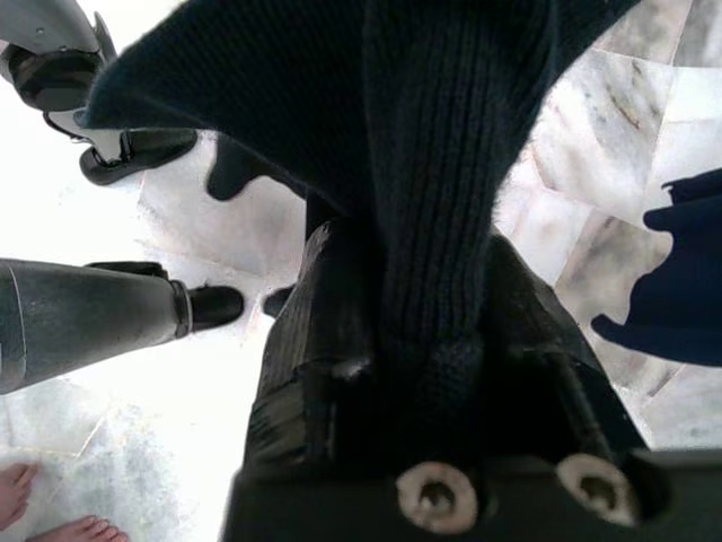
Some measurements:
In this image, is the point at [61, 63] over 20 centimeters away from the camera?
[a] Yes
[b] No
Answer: a
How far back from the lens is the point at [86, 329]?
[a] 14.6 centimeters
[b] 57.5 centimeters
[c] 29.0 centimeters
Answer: c
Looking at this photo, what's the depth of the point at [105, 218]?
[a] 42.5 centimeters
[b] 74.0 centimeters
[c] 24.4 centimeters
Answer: b
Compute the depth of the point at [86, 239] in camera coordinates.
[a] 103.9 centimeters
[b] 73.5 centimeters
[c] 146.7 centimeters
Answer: b
